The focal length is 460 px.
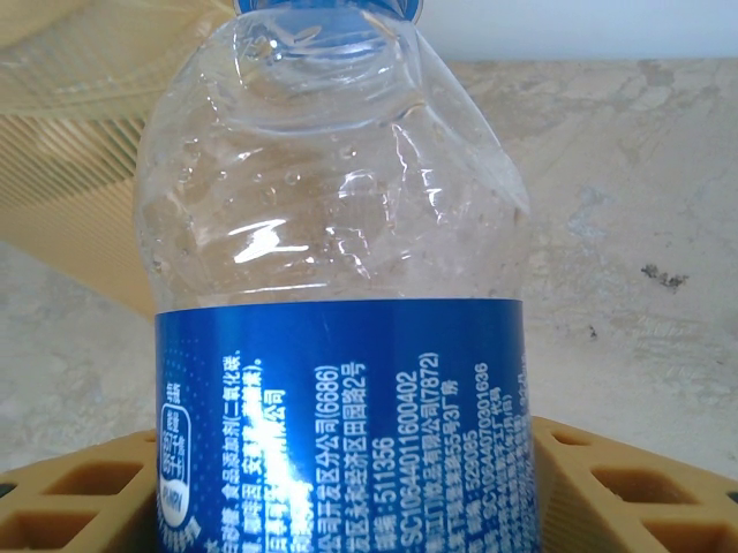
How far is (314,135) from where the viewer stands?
0.087 metres

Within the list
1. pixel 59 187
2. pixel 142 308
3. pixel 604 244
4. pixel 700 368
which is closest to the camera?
pixel 59 187

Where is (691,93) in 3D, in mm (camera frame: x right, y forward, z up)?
(318, 440, 176)

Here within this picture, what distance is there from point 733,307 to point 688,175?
12.9 centimetres

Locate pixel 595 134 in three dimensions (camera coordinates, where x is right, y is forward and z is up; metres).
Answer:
(0.226, 0.444, 0.137)

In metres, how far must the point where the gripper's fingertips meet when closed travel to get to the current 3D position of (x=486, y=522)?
0.038

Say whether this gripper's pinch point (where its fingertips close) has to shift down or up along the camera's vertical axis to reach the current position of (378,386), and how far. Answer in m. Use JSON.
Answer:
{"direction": "up", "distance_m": 0.020}

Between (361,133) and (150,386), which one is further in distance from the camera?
(150,386)

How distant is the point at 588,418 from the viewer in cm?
31.5

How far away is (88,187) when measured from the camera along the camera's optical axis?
26.0 centimetres

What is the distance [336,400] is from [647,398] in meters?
0.334

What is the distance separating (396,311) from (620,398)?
324 millimetres

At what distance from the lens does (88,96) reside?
0.210 metres

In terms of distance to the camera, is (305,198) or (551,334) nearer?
(305,198)

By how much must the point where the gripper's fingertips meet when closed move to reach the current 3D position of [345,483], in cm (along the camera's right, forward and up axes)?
(-0.3, -4.1, 0.9)

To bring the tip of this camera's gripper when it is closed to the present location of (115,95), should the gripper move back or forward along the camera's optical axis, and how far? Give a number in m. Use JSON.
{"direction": "forward", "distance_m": 0.121}

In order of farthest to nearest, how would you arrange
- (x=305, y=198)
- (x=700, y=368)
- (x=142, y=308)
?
1. (x=142, y=308)
2. (x=700, y=368)
3. (x=305, y=198)

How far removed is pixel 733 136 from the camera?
0.404 m

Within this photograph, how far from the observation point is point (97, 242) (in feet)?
1.009

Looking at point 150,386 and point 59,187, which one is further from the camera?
point 150,386

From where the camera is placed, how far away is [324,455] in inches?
2.10

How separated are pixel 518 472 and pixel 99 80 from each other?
233 millimetres

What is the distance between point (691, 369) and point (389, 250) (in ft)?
1.095

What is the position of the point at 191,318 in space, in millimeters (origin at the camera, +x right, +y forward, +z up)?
(-24, 62, -6)

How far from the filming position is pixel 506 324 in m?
0.067

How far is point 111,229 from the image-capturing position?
29.5 cm
